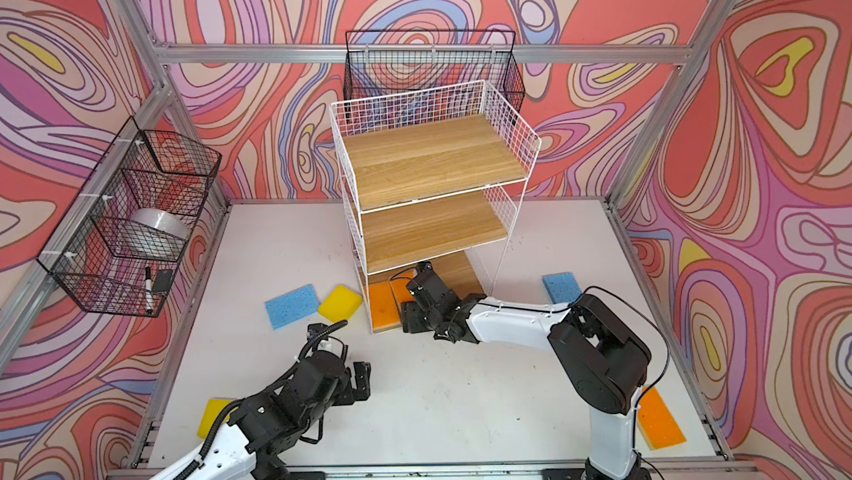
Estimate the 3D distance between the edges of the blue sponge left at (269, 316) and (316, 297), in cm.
11.6
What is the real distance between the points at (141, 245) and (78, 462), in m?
0.38
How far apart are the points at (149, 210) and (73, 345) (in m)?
0.26
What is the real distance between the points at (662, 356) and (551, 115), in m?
0.64
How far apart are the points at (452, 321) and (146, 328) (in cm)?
67.6
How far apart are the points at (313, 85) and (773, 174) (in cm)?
96.4
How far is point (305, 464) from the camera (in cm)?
82.0
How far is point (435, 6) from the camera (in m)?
0.88
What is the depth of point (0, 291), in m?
0.58
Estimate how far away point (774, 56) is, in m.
0.74
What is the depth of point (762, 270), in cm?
76.0
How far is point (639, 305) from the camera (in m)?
1.02
